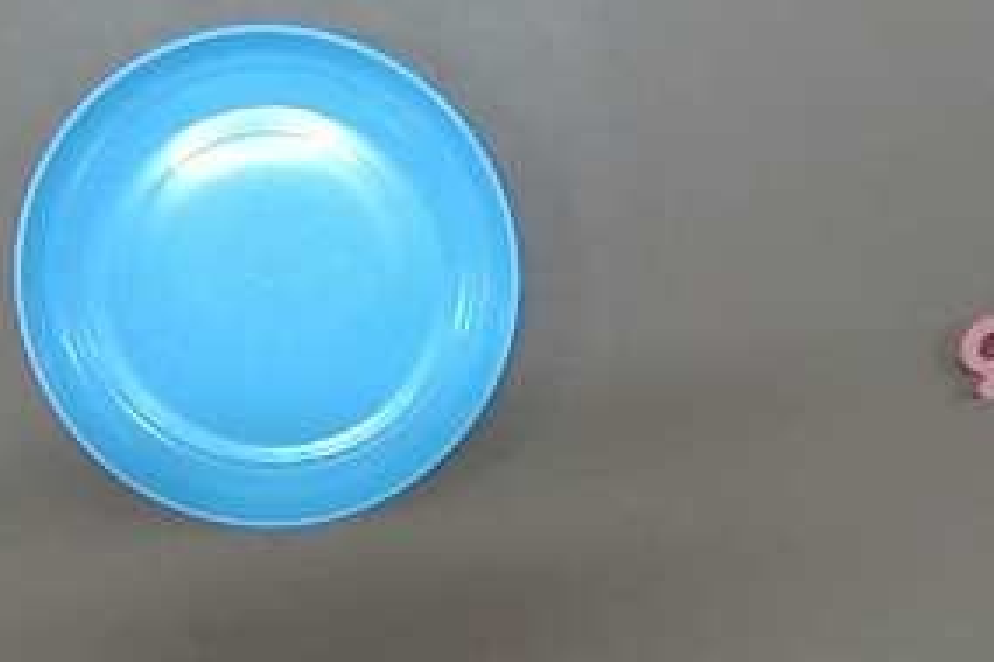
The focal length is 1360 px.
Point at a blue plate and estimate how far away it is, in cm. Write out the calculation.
Location: (267, 253)
Edges: (15, 274), (516, 274)
Size in the image = 516 - 15 = 501 px
Actual size ~ 19.6 cm
Distance from the camera = focal length * actual size / size in the image = 1360 * 19.6 / 501 = 53.2 cm
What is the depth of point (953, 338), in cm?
56.8
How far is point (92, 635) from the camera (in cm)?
58.0
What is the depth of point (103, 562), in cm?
57.5
